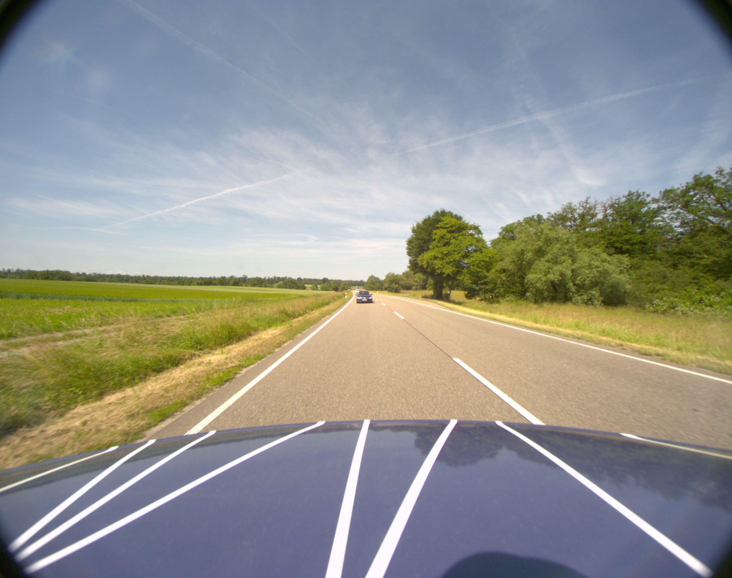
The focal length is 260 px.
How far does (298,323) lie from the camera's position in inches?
519

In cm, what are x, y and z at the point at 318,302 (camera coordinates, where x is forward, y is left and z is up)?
(2453, 468, -96)

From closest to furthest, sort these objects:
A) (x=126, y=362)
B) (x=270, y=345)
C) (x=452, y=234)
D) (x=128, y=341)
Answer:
(x=126, y=362) → (x=128, y=341) → (x=270, y=345) → (x=452, y=234)

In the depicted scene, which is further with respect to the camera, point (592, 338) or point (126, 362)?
point (592, 338)

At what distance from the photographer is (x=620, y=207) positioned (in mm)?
50148

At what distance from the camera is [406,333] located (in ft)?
31.1

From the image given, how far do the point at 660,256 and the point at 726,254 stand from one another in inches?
261

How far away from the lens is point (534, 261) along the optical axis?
3747cm

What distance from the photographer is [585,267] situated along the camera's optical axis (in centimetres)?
3173

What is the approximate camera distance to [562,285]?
3457 cm

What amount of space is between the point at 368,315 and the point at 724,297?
39428mm

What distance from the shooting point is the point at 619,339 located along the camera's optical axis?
27.4 ft

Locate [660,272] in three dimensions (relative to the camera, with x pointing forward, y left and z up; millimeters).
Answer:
(33410, -38048, 2559)

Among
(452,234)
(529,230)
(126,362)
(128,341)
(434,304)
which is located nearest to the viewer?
(126,362)

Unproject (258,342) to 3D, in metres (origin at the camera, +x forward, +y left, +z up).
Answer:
(8.45, 3.58, -1.67)

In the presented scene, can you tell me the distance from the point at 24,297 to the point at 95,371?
3318 cm

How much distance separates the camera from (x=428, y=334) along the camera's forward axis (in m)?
9.16

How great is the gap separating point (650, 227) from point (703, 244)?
18.9 meters

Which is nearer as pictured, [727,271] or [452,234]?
[452,234]

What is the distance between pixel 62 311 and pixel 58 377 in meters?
18.4

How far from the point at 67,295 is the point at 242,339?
28236 mm

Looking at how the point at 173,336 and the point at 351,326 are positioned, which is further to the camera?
the point at 351,326

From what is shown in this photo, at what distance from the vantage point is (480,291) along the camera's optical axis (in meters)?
45.9
